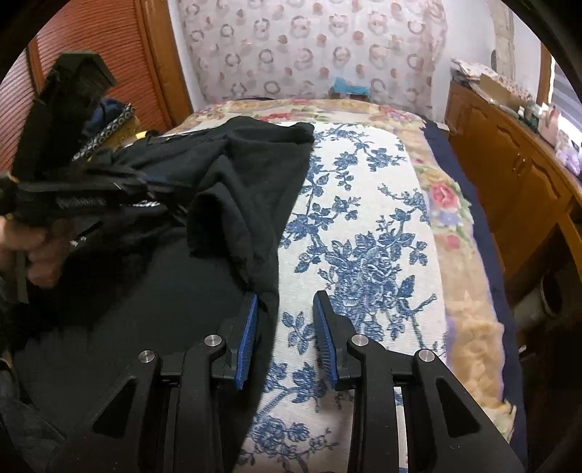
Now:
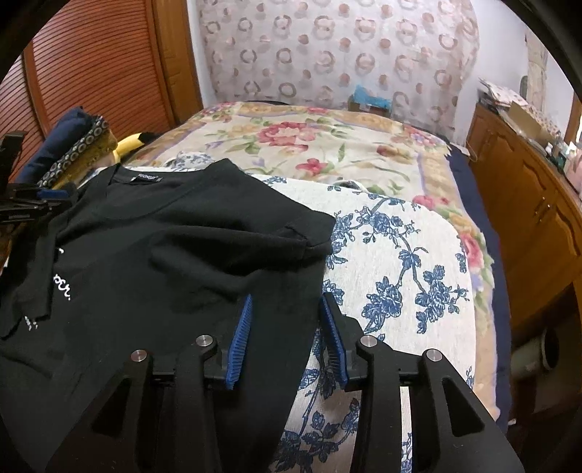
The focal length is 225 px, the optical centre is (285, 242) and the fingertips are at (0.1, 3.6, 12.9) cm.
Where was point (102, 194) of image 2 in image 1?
[142, 152]
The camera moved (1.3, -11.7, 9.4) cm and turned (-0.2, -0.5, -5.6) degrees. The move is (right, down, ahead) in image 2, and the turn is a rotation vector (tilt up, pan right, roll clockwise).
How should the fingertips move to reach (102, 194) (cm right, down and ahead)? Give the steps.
In image 1: (142, 152)
Lens distortion: too large to triangulate
Estimated depth ≈ 21.3 cm
Right of the camera ≈ -23.4 cm
Down from the camera ≈ -6.1 cm
From the fingertips = (right, down, depth) - fingertips = (-23.4, -6.1, 21.3) - (0.1, 3.6, 12.9) = (-23.5, -9.7, 8.4) cm
Would closing now pinch that exact spot? no
